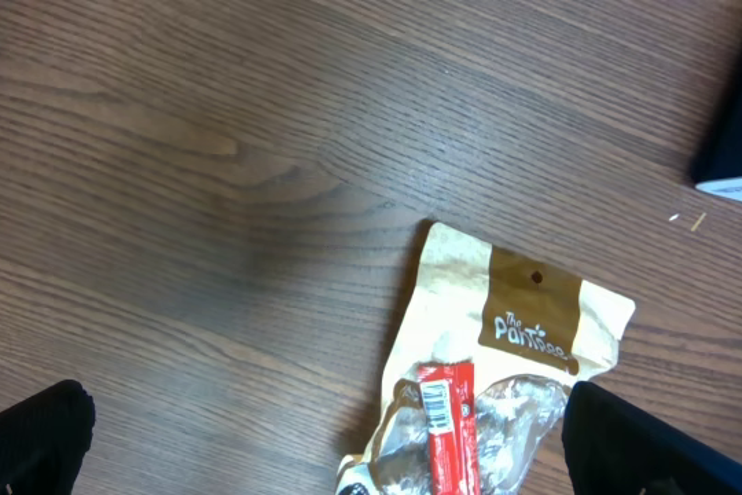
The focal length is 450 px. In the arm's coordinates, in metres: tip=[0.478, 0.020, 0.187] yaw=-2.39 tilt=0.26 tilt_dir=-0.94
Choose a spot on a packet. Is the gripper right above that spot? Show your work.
Packet: at (504, 315)
Spot straight below the gripper: (308, 242)
Error right in the picture ≈ 0.117 m
Error up in the picture ≈ -0.038 m
Picture right, in the arm's axes = (cos(yaw), sin(yaw)) = (cos(-2.39), sin(-2.39)) = (-0.731, -0.683)
Picture up, in the arm's axes = (-sin(yaw), cos(yaw)) = (0.683, -0.731)
Move = error right × picture right + error up × picture up = 0.117 × (-0.731, -0.683) + (-0.038) × (0.683, -0.731) = (-0.111, -0.052) m
Goal = tip + move = (0.478, 0.020) + (-0.111, -0.052) = (0.367, -0.032) m
Length of the move = √((-0.111)² + (-0.052)²) = 0.123 m
Lined up (within 0.02 m)? 0.123 ≥ 0.02, so no
